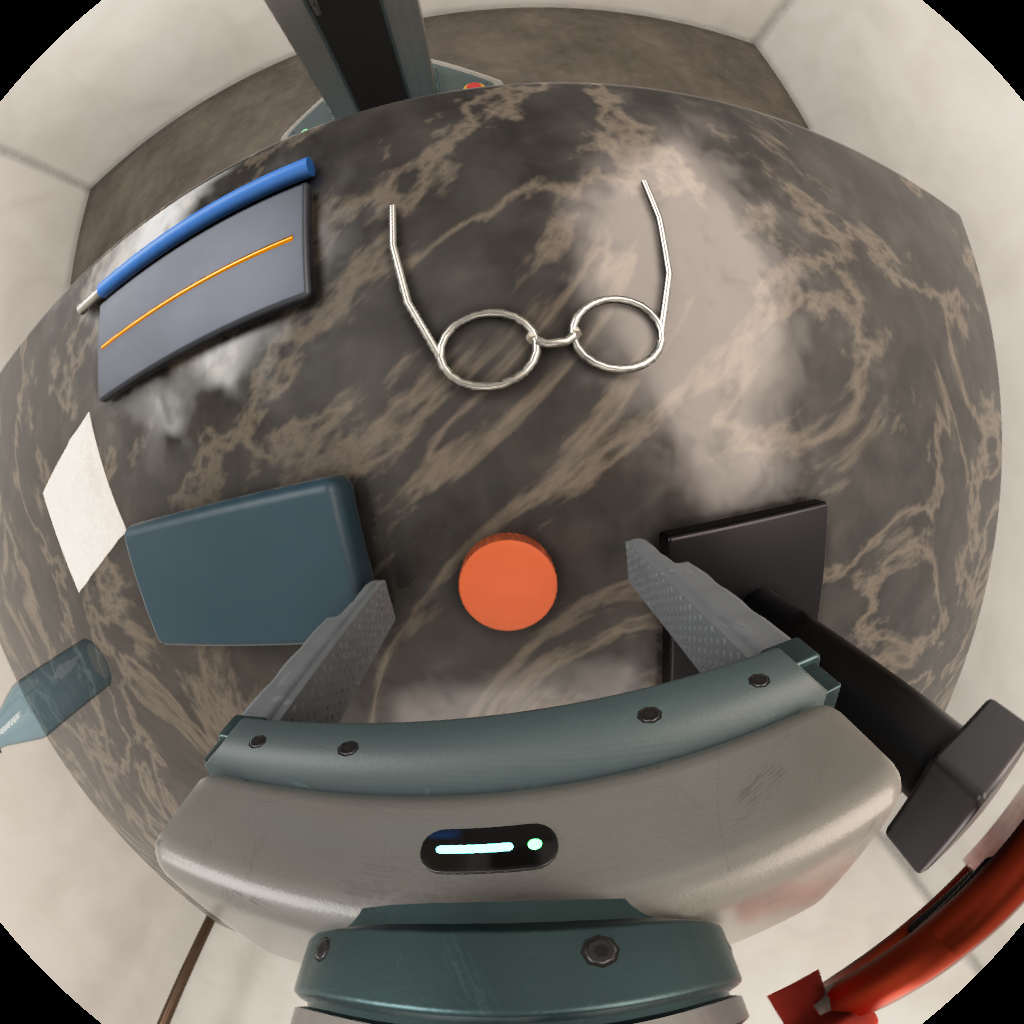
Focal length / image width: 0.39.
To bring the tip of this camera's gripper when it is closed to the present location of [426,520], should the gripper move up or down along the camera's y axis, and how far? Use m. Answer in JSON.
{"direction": "up", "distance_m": 0.032}

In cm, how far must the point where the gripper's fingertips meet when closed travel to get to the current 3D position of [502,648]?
5.7

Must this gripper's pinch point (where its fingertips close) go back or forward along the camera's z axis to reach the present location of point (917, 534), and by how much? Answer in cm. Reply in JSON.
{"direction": "forward", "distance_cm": 2.9}

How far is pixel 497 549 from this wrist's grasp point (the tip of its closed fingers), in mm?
18

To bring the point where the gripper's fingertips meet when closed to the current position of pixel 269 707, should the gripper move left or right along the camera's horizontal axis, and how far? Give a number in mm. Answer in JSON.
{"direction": "left", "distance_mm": 70}

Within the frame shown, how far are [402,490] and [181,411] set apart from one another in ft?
0.581

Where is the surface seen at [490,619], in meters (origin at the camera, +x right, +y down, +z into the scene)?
(-0.012, 0.060, 0.215)

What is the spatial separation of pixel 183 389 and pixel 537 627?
0.289 m

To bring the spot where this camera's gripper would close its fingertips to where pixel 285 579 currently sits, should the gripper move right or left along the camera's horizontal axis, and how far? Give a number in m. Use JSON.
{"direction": "left", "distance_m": 0.125}

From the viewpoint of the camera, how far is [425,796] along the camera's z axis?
0.054m

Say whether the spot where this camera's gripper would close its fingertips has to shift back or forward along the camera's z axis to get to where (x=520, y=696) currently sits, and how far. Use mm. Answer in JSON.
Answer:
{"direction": "forward", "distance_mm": 39}

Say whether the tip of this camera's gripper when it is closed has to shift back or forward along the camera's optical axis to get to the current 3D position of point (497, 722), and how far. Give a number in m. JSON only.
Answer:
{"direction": "back", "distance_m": 0.136}

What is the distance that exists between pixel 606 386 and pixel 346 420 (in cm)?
14.7

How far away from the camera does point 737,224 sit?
0.606ft

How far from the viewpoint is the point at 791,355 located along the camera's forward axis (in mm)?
203

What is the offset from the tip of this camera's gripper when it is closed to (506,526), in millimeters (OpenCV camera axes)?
(-1, -29, 16)

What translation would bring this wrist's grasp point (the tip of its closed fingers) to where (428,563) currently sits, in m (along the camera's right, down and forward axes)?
(-0.046, -0.007, 0.019)

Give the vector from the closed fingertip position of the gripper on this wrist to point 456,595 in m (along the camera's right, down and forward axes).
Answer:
(-0.030, 0.012, 0.024)

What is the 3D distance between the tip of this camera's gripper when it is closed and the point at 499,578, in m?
0.007

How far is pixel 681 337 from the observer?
0.661 feet
